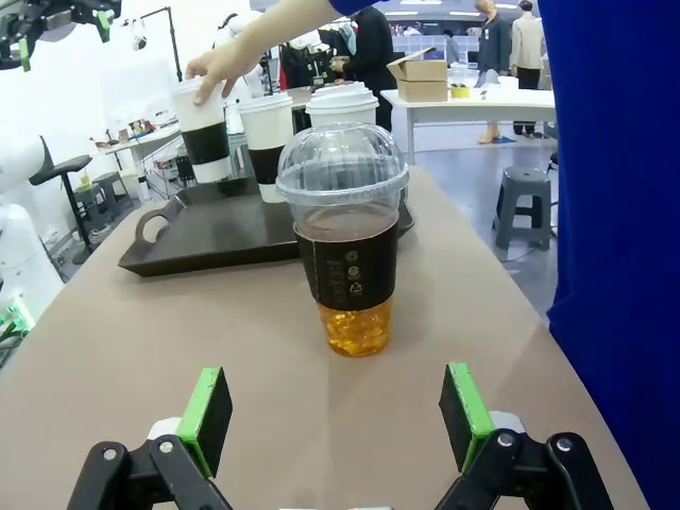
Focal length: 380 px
1. Estimate the distance from the camera to point 500,389. (in inches) Digits only.
10.3
2. Has the iced coffee near 350,244 got more than 8 inches of space between it and the camera? Answer yes or no.
Yes.
3. Let me know the depth of point 541,414. (in inches) Digits only.
9.2
4. Looking at this photo, what's the depth of point 169,233, in inches? Digits only.
22.6
5. Tell me the distance between point 541,414 and the iced coffee near 350,244. (in inches) Digits only.
7.2
6. So is point 261,378 further from the camera than 20 inches, would you say? Answer yes or no.
No.
7. What depth does the camera see point 95,230 at, in inches? Digits only.
120.7
